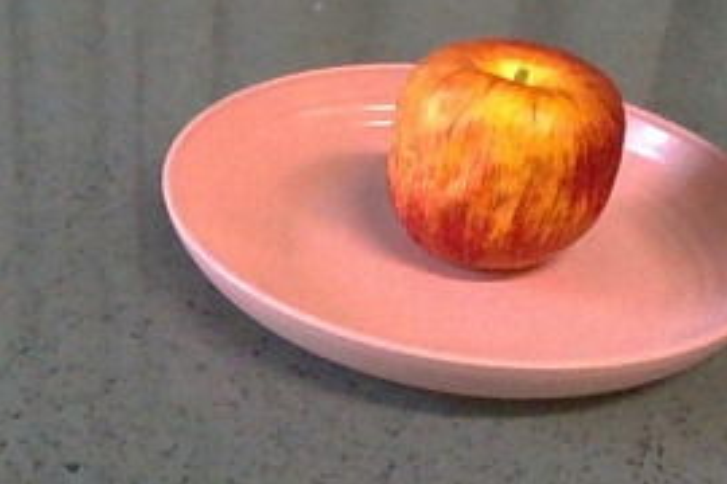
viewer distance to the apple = 11.8 inches
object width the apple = 2.5 inches
